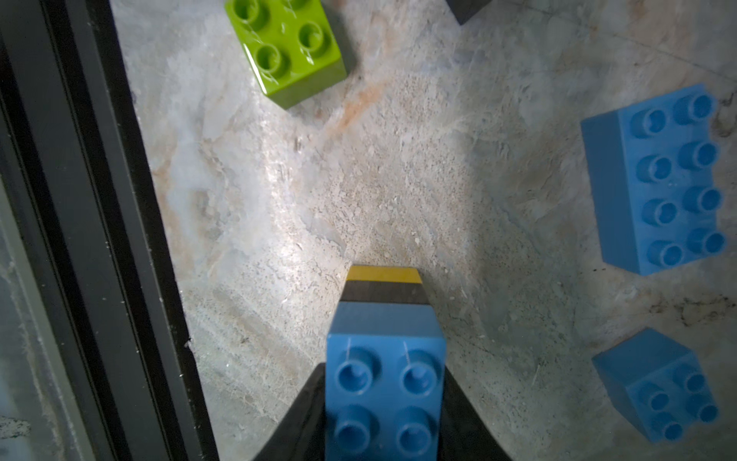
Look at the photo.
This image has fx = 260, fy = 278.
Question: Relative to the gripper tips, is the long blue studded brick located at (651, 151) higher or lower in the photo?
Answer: higher

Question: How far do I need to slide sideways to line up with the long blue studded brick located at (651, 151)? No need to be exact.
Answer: 10cm to the right

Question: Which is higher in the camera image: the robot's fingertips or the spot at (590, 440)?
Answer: the robot's fingertips

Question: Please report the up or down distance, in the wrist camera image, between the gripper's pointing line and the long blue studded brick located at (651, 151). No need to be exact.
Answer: 7cm up

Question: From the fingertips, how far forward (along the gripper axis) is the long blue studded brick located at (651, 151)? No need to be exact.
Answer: around 3cm

